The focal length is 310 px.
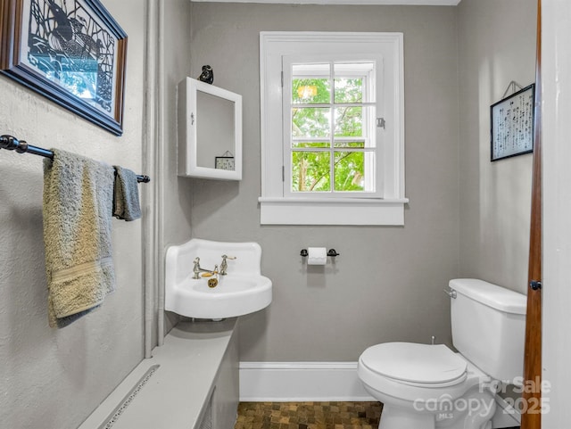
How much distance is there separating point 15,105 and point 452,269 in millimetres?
2119

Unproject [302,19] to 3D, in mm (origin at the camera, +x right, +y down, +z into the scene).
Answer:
(107, -1199, 1917)

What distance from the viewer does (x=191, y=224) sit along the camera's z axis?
1893 millimetres

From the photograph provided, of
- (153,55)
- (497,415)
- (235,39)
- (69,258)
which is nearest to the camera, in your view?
(69,258)

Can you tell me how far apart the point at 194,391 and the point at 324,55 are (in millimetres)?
1880

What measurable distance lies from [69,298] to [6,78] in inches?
19.4

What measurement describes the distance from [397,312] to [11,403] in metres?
1.80

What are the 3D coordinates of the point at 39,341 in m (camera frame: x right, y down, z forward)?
(-0.60, 0.31, 0.76)

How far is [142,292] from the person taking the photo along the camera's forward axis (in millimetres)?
1323

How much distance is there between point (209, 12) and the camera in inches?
75.0

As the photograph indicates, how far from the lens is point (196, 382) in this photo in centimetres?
113

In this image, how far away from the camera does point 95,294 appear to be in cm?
75

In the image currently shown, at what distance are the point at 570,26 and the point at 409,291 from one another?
4.76 ft

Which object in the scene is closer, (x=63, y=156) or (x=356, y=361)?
(x=63, y=156)

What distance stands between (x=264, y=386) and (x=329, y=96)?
1816 millimetres

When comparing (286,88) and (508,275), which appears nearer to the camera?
(508,275)

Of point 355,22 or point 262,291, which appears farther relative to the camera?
point 355,22

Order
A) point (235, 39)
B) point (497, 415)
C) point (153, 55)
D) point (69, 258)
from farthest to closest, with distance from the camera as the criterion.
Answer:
point (235, 39) → point (497, 415) → point (153, 55) → point (69, 258)

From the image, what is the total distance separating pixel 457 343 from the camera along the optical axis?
63.6 inches

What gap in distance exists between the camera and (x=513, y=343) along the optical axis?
131 centimetres

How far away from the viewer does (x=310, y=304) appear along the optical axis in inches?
75.7

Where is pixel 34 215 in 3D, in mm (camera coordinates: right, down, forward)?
(-612, 2, 761)

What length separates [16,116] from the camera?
0.70 meters
